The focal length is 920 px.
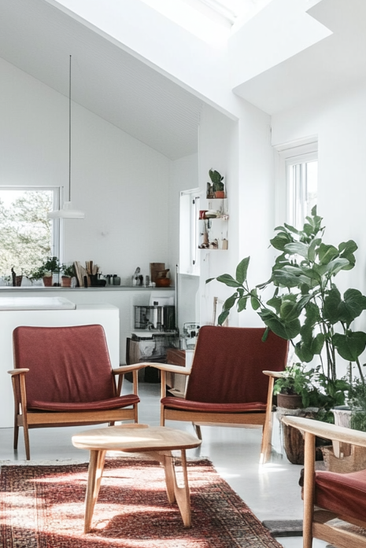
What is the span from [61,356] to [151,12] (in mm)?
2653

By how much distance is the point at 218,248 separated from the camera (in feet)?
24.6

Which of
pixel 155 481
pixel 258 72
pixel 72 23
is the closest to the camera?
pixel 155 481

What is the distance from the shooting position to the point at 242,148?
705 cm

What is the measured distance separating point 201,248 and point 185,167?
2526mm

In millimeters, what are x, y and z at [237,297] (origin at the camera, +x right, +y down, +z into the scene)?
(393, 171, 6640)

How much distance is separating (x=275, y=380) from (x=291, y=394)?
0.58ft

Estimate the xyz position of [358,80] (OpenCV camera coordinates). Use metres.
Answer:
(1.06, -1.17, 5.52)

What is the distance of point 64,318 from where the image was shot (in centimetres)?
681

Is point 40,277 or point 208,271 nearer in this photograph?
point 208,271

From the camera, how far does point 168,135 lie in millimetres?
9827

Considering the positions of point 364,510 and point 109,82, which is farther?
point 109,82

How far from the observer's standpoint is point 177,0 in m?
6.95

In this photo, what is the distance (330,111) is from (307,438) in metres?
3.15

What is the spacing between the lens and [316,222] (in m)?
5.75

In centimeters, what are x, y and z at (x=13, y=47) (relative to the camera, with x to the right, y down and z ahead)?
(-175, -235, 968)

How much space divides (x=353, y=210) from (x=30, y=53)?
508 centimetres

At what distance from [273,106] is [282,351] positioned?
2003 mm

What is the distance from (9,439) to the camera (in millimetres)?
6200

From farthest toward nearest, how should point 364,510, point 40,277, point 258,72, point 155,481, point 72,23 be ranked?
point 40,277
point 72,23
point 258,72
point 155,481
point 364,510

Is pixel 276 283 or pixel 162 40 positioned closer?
pixel 276 283

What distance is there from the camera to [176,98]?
8.48 meters

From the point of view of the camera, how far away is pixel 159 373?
30.3 ft
